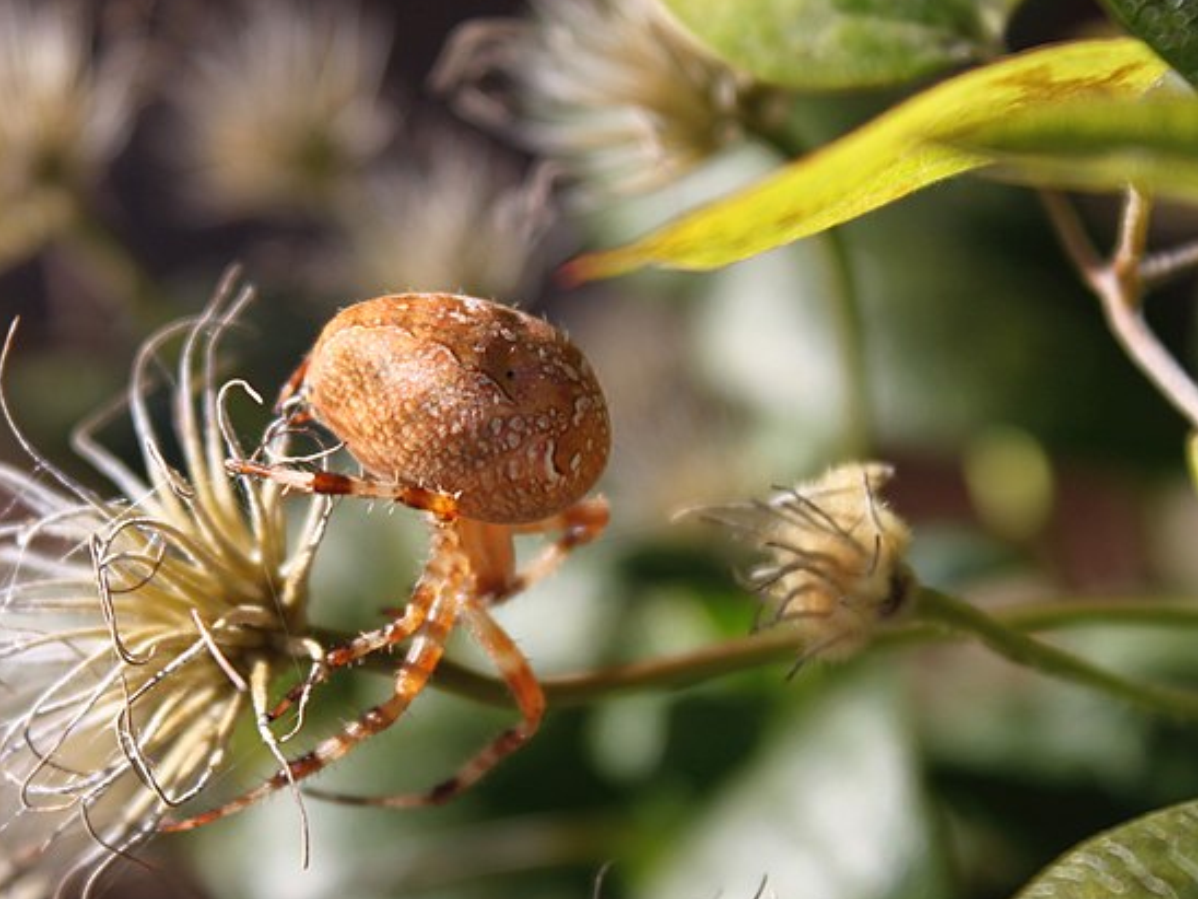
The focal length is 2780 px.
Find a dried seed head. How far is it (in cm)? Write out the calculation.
Pixel: (121, 624)
Edges: (25, 843), (243, 292)
Span in pixels = √((243 − 25)² + (843 − 292)²) = 593 px
Actual span ≈ 2.8 cm
Depth = focal length × actual span ÷ span in pixels = 2780 × 2.8 ÷ 593 = 13.1 cm
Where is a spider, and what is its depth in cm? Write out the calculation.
Pixel: (466, 473)
Edges: (392, 806), (479, 302)
Span in pixels = √((479 − 392)² + (806 − 302)²) = 511 px
Actual span ≈ 2.3 cm
Depth = focal length × actual span ÷ span in pixels = 2780 × 2.3 ÷ 511 = 12.5 cm
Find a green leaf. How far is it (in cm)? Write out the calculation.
Pixel: (879, 156)
Edges: (569, 278), (1142, 47)
Span in pixels = √((1142 − 569)² + (278 − 47)²) = 618 px
Actual span ≈ 2.4 cm
Depth = focal length × actual span ÷ span in pixels = 2780 × 2.4 ÷ 618 = 10.8 cm
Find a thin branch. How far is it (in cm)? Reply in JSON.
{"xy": [1122, 683], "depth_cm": 13.3}
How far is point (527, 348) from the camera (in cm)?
12.4
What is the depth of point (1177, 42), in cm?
11.3
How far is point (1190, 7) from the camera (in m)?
0.11
